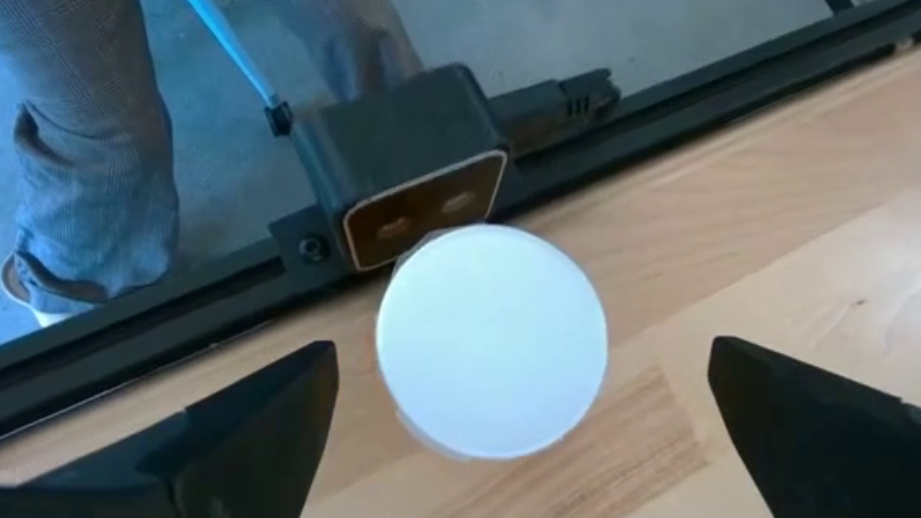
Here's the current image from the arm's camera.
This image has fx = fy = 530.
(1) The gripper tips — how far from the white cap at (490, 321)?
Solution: 1.4 cm.
